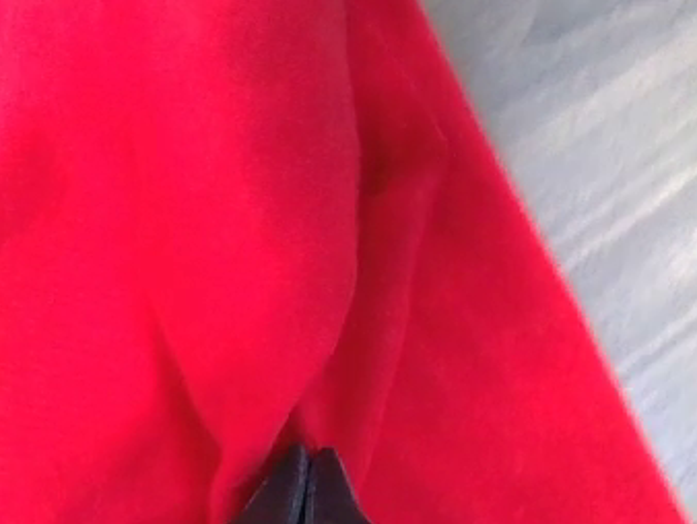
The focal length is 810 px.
- What is the distance between the camera and the surface at x=238, y=52 in millimeters? Roughly is fine. Number only.
= 150
- What is the distance between the camera and the surface at x=489, y=516 in millimeters? Roughly is fine. Number only.
= 162
- What is the distance between the camera and the surface at x=442, y=376 in millimeters? Roughly is fine. Number only.
= 164
- What is the distance between the camera and the surface at x=188, y=258 in millimeters? Roughly is fine. Number only.
= 150
- What is the distance between the camera and the surface at x=603, y=310 in millimeters? Roughly is fine. Number only.
= 181
- What is the distance between the camera and the surface at x=38, y=139 in millimeters? Roughly is fine. Number only.
= 152
- Determine the distance from the surface at x=489, y=516 to the surface at x=446, y=502. Give it in millimeters. Roughly is fine. Number only.
= 10
